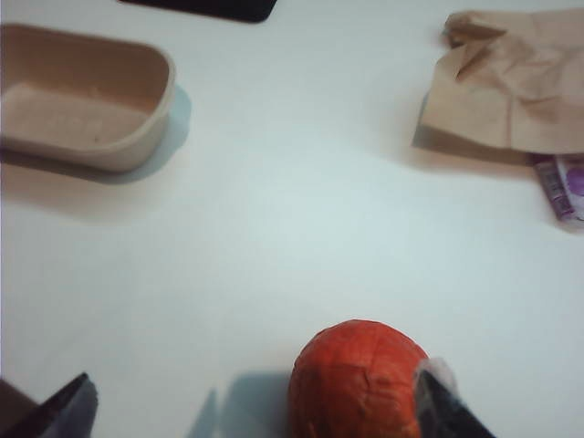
Prompt: If the end effector should aim straight at the orange at column 355, row 379, what in-plane move is needed? Give it in meters. Use signs: + is left and up.
Response: (-0.033, -0.072)

Prompt: How deep is the orange at column 355, row 379 relative to the fingertips, in the gripper's pointing direction? Give it in meters.
Response: 0.056

